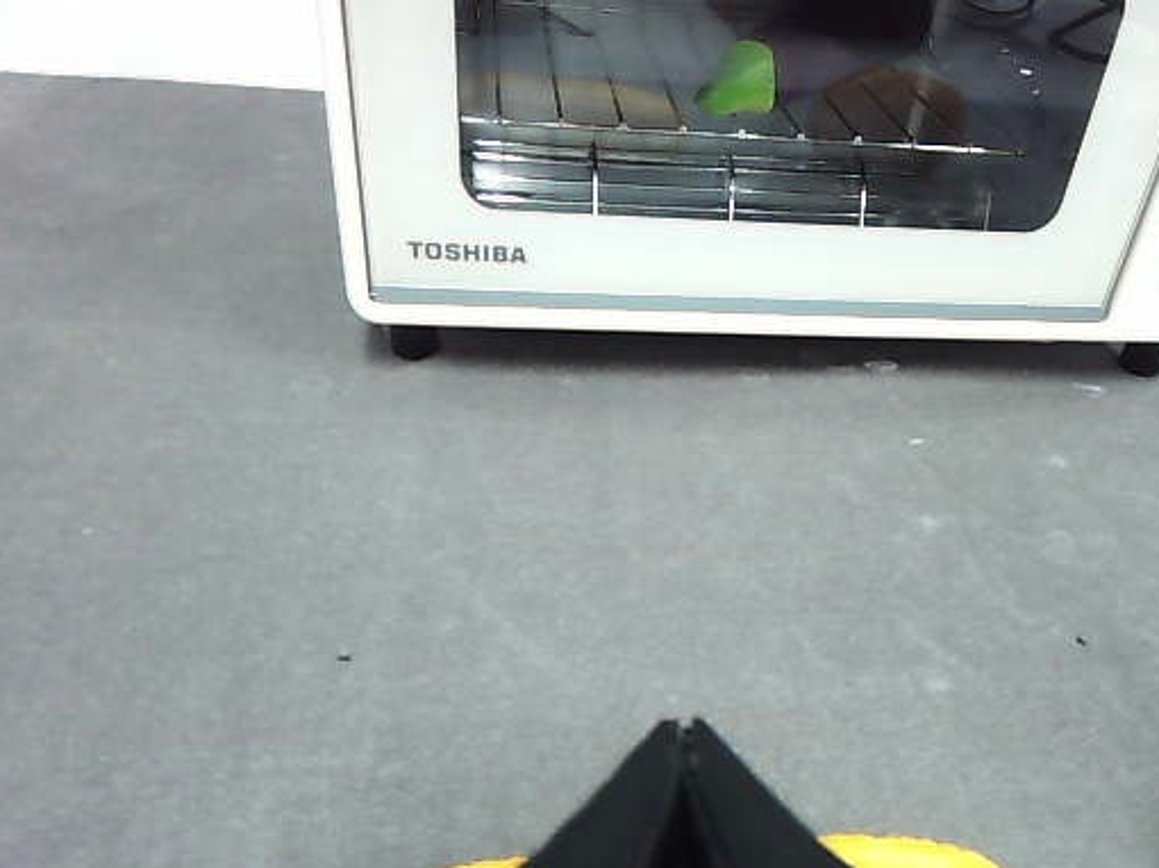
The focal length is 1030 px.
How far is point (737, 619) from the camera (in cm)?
31.4
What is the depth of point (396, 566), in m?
0.317
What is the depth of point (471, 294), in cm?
38.2
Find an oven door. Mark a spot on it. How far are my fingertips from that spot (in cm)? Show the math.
Where the fingertips would meet: pixel (689, 794), depth: about 12.3 cm
Oven door: pixel (798, 273), depth: about 39.7 cm
Forward = object depth - fingertip depth = 39.7 - 12.3 = 27.4 cm
Right of the fingertips: about 4.4 cm
Down from the fingertips: about -13.5 cm
Straight-line distance = sqrt(forward^2 + right^2 + down^2) = sqrt(27.4^2 + 4.4^2 + (-13.5)^2) = 30.9 cm
